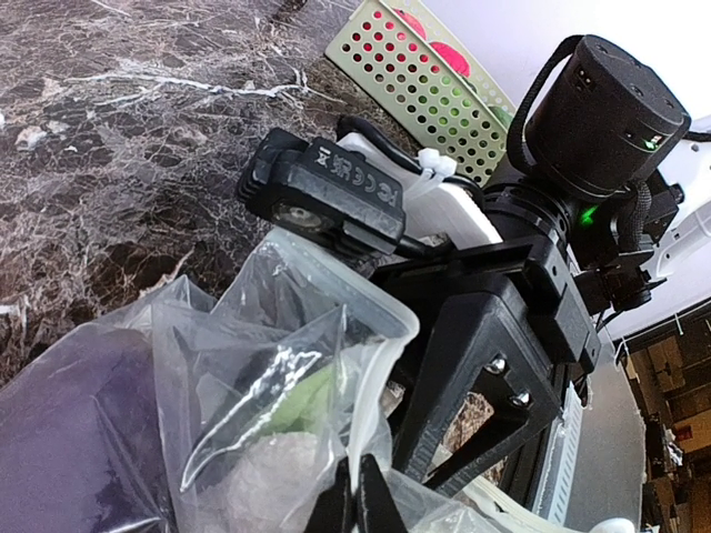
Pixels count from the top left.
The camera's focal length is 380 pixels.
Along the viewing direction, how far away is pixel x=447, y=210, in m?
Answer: 0.131 metres.
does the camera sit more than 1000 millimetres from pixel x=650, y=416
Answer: Yes.
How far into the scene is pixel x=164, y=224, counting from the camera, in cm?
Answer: 15.9 centimetres.
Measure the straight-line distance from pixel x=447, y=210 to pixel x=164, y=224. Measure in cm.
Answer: 12.1 centimetres.
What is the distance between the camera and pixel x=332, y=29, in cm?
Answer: 38.8 centimetres.
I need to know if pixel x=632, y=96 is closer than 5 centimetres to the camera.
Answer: No.
